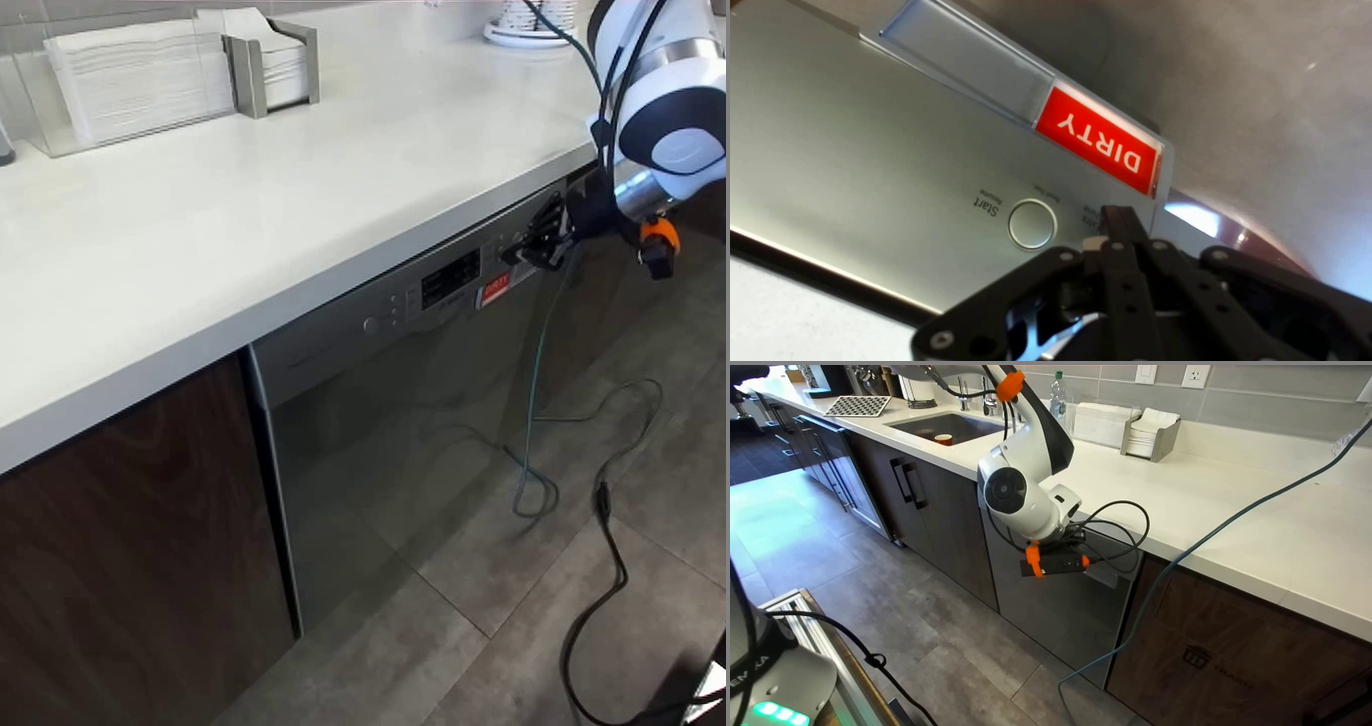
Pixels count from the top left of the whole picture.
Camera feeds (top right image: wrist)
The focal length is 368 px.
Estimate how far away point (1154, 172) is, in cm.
22.0
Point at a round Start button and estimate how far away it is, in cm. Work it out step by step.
Location: (1032, 224)
Opposite edges: (1032, 199), (1032, 249)
Apparent span = 249 - 199 = 50 px
Real span ≈ 2.3 cm
Distance from the camera = focal length * real span / apparent span = 368 * 2.3 / 50 = 16.9 cm
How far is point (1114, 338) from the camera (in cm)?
7.6
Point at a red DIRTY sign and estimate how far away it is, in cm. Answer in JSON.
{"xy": [1099, 140], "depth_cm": 20.9}
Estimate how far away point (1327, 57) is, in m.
0.740
